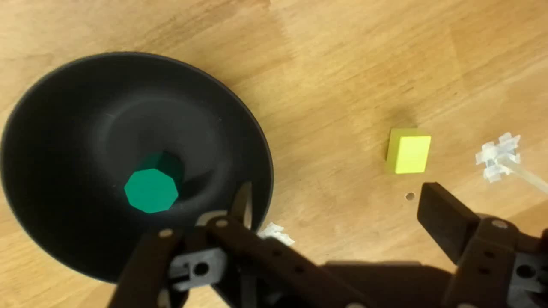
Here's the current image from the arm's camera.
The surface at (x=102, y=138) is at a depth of 25.4 centimeters.
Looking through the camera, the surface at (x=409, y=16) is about 26.3 centimeters away.
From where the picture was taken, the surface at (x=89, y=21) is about 23.2 centimeters away.
